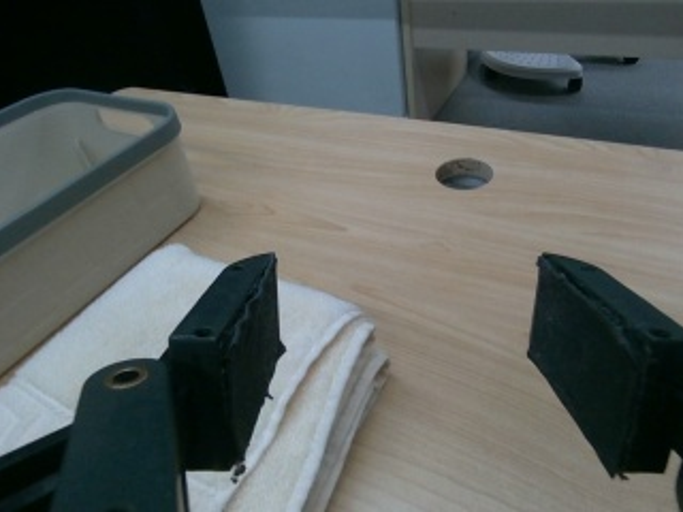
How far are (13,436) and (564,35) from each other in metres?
1.39

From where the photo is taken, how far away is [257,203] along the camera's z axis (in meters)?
0.41

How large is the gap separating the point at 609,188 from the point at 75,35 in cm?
133.7

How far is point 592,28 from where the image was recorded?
3.762 feet

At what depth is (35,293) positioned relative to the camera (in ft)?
1.02

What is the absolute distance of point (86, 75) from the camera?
4.145ft

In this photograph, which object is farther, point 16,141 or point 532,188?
point 16,141

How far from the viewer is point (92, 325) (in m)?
0.25

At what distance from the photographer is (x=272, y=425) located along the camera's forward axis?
0.676 feet

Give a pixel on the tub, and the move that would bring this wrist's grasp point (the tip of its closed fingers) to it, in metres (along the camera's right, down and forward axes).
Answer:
(33, 214), offset (-0.203, -0.032, 0.181)

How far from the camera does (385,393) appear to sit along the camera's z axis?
25.5 centimetres

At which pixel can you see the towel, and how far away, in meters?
(126, 321), 0.248 meters

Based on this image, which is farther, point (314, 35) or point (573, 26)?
point (314, 35)

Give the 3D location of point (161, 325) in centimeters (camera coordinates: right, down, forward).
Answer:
(-9.3, 3.6, 24.5)

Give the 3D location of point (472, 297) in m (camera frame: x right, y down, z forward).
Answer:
(0.085, 0.027, 0.296)

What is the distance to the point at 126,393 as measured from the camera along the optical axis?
63 mm

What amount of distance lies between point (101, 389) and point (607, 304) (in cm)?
7.8

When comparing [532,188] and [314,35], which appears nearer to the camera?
[532,188]

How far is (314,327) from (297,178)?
0.767 ft
